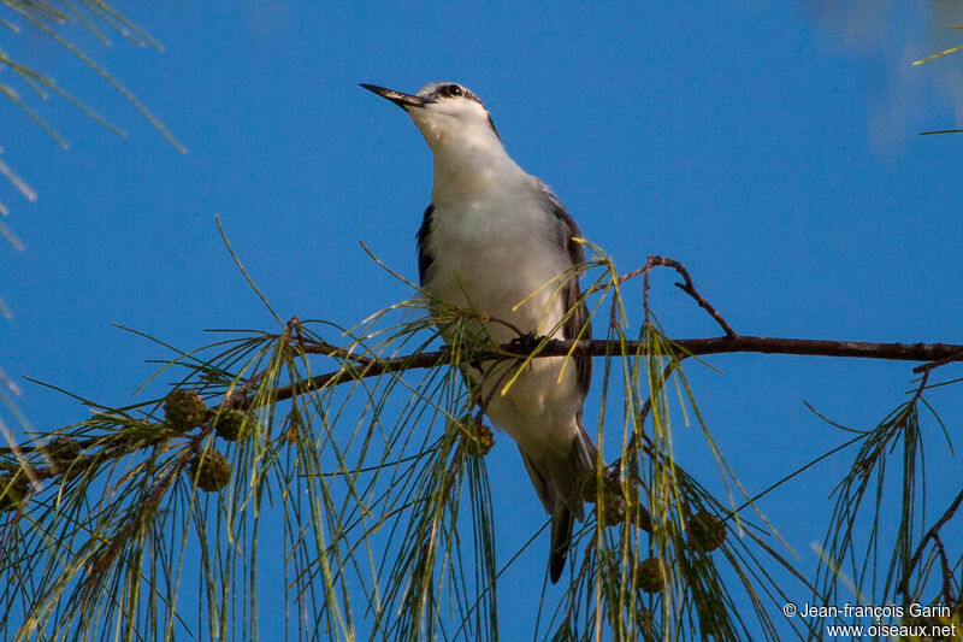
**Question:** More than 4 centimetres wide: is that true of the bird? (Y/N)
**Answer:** Y.

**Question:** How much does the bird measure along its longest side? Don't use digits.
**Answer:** Seventeen centimetres.

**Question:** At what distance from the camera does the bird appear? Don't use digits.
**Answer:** Fifty-one centimetres.

